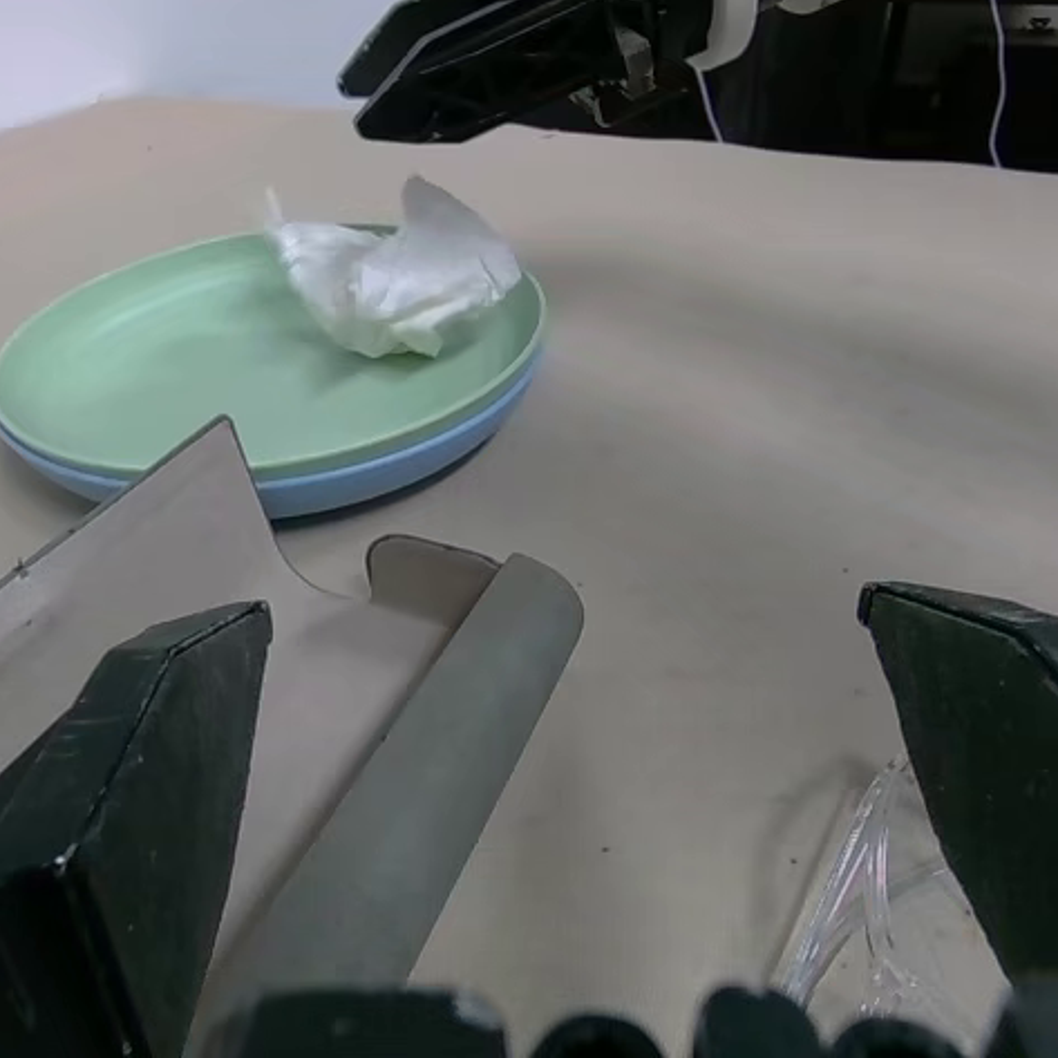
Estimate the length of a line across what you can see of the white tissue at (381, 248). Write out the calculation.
Actual size ≈ 6.7 cm
Endpoints: (311, 310), (446, 192)
Size in the image = √((446 - 311)² + (310 - 192)²) = 179 px
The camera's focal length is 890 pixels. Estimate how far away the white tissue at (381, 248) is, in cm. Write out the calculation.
Depth = focal length · actual size / size in the image = 890 · 6.7 / 179 = 33.3 cm
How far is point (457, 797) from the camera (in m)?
0.165
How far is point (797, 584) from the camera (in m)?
0.236
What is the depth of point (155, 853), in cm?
6.8
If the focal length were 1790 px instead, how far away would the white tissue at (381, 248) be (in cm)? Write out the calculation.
Depth = focal length · actual size / size in the image = 1790 · 6.7 / 179 = 67.0 cm
